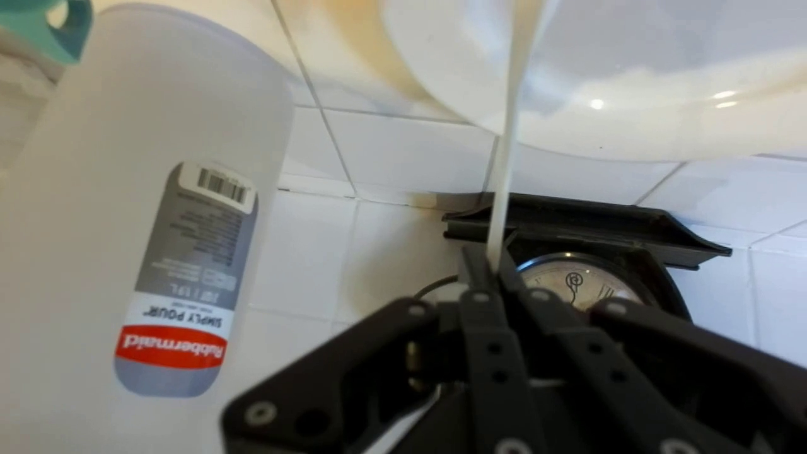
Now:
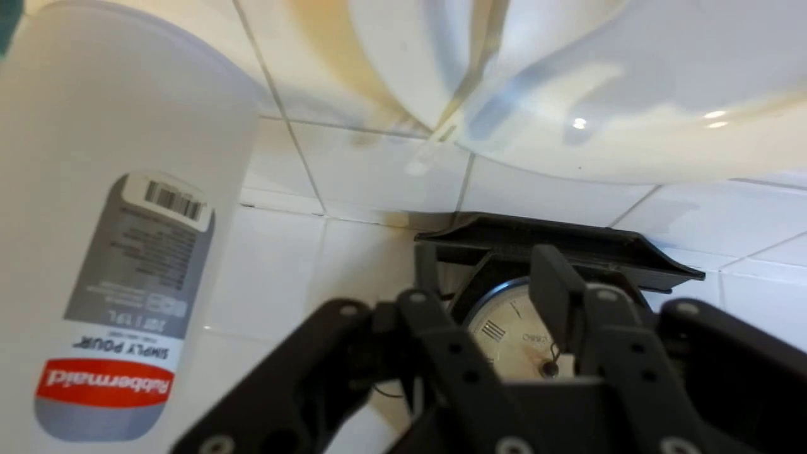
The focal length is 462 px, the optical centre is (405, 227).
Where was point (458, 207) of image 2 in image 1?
[484, 187]
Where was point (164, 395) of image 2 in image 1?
[219, 359]
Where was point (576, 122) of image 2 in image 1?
[594, 103]
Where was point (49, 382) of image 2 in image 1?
[125, 345]
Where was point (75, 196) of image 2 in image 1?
[139, 183]
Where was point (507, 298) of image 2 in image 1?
[533, 275]
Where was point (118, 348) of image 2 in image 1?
[180, 317]
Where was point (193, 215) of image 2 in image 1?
[239, 199]
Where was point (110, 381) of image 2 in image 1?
[174, 345]
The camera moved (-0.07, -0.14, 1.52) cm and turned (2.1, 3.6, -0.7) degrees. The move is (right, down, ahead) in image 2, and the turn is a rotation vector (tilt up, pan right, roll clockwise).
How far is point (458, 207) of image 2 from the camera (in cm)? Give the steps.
In image 1: (484, 187)
Lens distortion: small
Without the rotation = (484, 187) rotated by (-2.1, -3.6, 0.7) degrees = (455, 205)
Parallax in x = 455 - 458 = -3 px, too small to triangulate
Depth by eye ~ 34.2 cm
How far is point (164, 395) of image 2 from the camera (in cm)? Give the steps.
In image 1: (219, 359)
Lens distortion: small
Without the rotation = (219, 359) rotated by (-2.1, -3.6, 0.7) degrees = (180, 379)
Parallax in x = 180 - 164 = 16 px
Pixels from centre = 180 - 405 = -225 px
Depth = (focal length * move right - pixels from centre * move ahead) / parallax = (462 * (-0.07) - (-225) * 1.52) / 16 = (-32.34 - (-342)) / 16 = 309.66 / 16 = 19.4 cm
